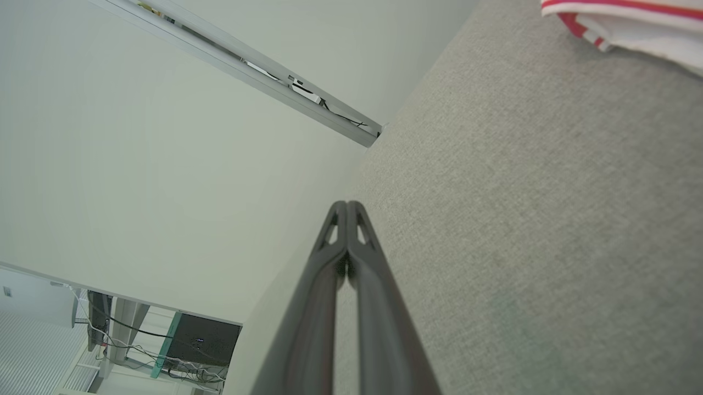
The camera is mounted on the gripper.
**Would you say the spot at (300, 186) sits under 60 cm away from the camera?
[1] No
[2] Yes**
1

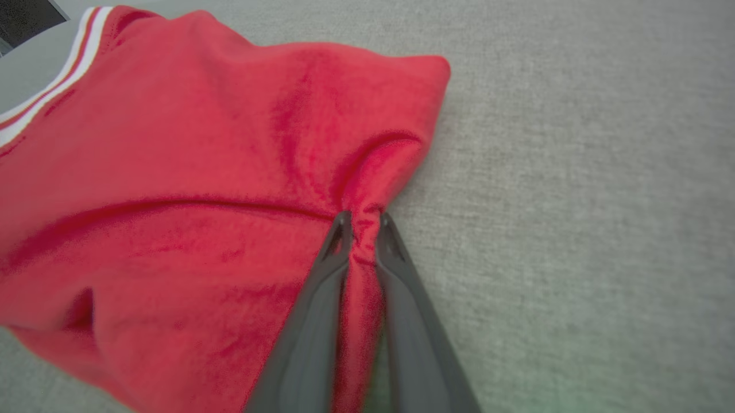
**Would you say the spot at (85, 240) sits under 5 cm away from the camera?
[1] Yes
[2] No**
2

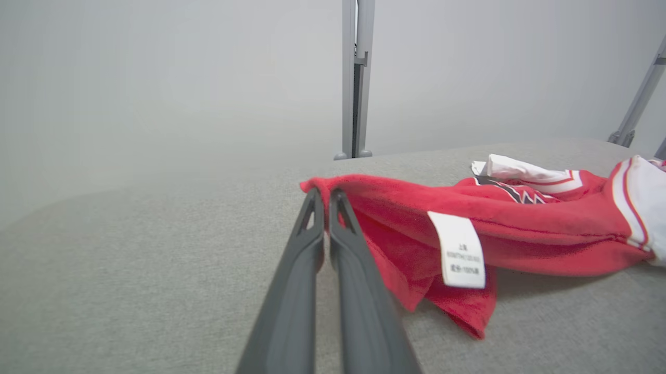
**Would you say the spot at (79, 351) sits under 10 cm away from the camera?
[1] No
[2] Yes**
1

